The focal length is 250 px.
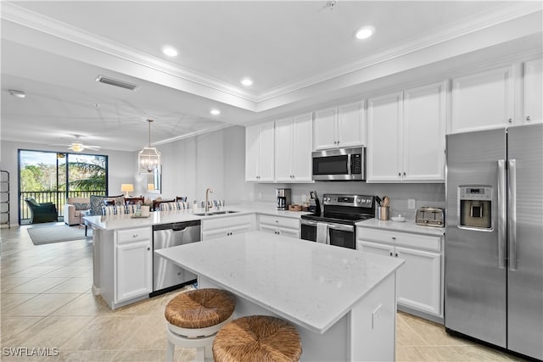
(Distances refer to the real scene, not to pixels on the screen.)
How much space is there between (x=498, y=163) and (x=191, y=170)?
6.36 metres

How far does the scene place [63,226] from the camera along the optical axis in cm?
759

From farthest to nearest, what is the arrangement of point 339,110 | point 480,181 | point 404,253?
point 339,110, point 404,253, point 480,181

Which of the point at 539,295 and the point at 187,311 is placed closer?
the point at 187,311

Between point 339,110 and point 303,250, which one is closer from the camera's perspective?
point 303,250

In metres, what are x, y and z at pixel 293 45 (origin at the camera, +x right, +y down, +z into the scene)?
(0.21, -1.30, 2.42)

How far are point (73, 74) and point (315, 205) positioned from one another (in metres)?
3.19

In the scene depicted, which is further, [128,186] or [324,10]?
[128,186]

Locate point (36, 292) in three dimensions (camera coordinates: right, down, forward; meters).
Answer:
(-2.92, 1.38, 3.16)

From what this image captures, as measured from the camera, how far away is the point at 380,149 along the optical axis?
9.84 feet

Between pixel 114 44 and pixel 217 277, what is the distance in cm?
237

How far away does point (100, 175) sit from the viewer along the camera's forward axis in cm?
984

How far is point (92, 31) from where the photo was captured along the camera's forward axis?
218 centimetres

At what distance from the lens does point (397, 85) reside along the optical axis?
9.09 feet

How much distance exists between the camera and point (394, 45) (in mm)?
2402

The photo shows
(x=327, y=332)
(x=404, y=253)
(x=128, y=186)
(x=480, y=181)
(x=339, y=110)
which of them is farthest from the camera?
(x=128, y=186)

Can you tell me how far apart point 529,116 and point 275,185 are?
3.33m

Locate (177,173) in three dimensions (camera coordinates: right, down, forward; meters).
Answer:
(-2.81, -0.23, 7.60)

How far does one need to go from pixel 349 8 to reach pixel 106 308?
3.71m

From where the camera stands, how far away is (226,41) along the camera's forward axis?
2.36 meters

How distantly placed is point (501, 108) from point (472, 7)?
0.90 metres

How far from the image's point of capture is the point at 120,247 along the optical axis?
2.71m

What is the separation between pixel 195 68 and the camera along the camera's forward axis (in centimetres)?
289
